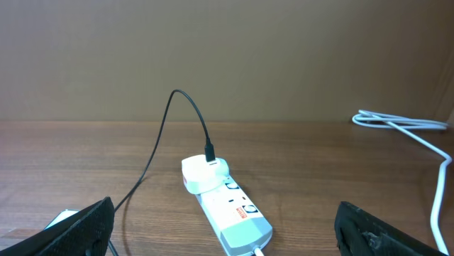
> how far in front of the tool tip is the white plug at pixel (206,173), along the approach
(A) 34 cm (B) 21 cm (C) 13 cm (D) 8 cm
(B) 21 cm
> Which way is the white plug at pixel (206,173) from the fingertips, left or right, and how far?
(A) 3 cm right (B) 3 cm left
(B) 3 cm left
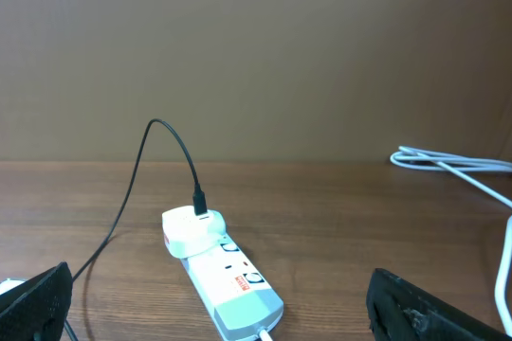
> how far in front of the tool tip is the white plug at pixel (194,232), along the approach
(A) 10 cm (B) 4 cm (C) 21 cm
(C) 21 cm
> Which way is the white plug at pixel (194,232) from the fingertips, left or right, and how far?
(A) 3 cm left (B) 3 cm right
(A) 3 cm left
